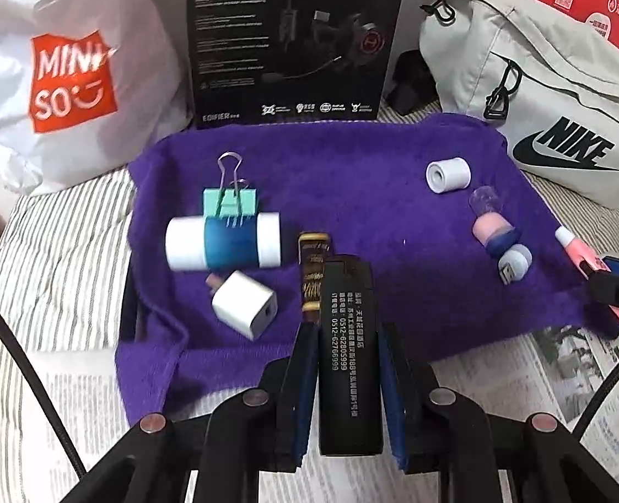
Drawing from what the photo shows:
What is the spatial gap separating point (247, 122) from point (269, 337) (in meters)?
0.25

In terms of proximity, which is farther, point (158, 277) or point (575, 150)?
point (575, 150)

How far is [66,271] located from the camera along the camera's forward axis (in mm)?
227

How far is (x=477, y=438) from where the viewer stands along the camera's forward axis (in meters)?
0.06

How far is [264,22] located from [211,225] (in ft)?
0.67

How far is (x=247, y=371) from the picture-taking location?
0.17 metres

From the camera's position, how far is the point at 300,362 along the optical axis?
9.5 cm

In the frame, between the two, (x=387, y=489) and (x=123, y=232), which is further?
(x=123, y=232)

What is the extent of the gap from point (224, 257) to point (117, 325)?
93 millimetres

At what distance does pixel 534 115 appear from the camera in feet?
0.89

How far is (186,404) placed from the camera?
0.17 meters

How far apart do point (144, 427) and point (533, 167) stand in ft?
1.35

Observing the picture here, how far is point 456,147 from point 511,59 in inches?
4.51

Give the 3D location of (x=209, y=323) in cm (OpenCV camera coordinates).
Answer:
(-6.4, 4.5, 20.5)

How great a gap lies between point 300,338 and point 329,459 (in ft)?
0.33

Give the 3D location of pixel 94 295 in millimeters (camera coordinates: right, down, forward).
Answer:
(-164, 33, 218)

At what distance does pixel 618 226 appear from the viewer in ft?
0.96

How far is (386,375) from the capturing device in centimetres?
9.3

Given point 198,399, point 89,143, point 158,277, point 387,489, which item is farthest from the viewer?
point 89,143

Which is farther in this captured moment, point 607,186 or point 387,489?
point 607,186

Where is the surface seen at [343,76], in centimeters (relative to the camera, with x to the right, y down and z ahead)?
(3.2, -18.5, 32.3)

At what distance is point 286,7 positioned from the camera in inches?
9.98

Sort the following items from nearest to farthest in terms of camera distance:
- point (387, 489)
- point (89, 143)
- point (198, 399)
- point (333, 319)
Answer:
point (333, 319) < point (387, 489) < point (198, 399) < point (89, 143)
